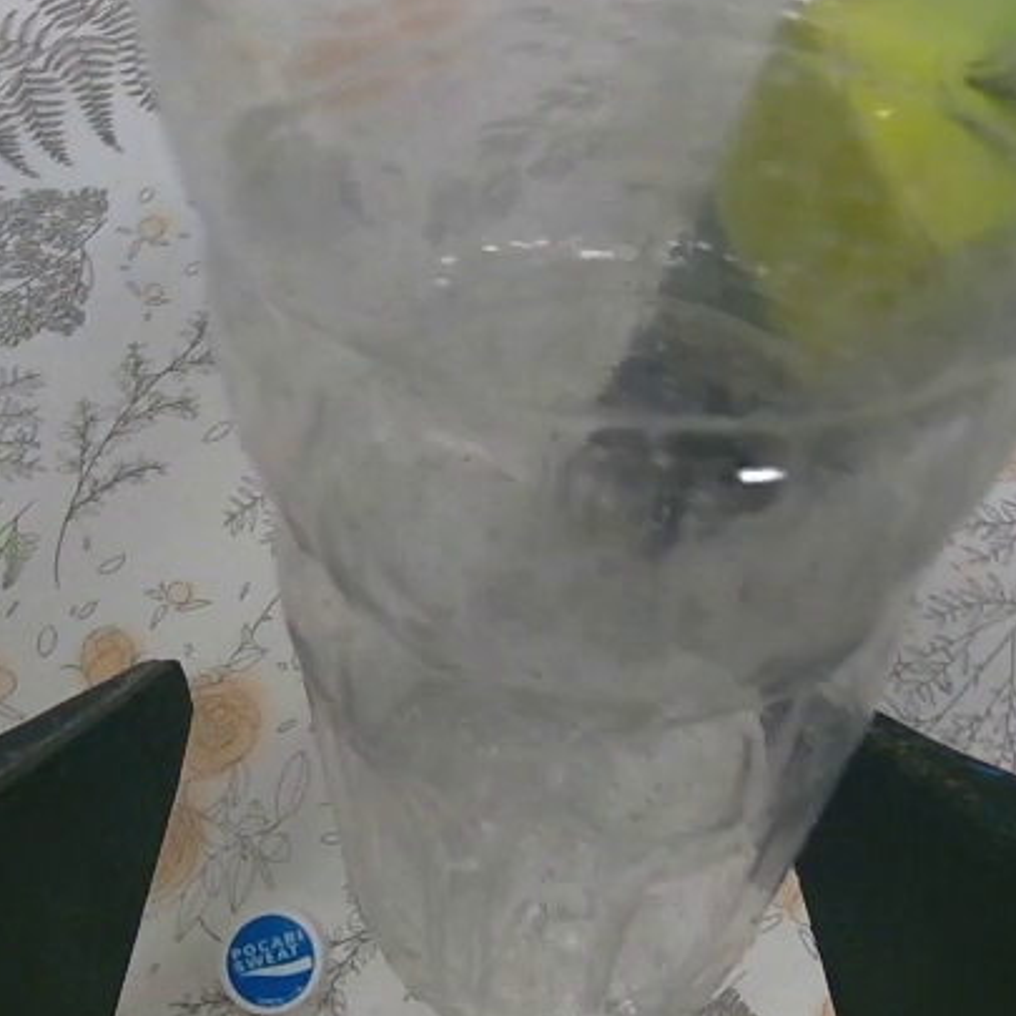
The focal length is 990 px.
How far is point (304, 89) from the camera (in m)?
0.335
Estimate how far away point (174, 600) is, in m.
0.313
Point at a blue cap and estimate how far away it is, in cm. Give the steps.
Position in the image: (277, 957)
Opposite edges: (274, 911), (274, 1014)
Size in the image = 1014 - 911 = 103 px
Actual size ~ 2.7 cm
Distance = focal length * actual size / size in the image = 990 * 2.7 / 103 = 26.0 cm
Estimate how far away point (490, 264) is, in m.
0.311
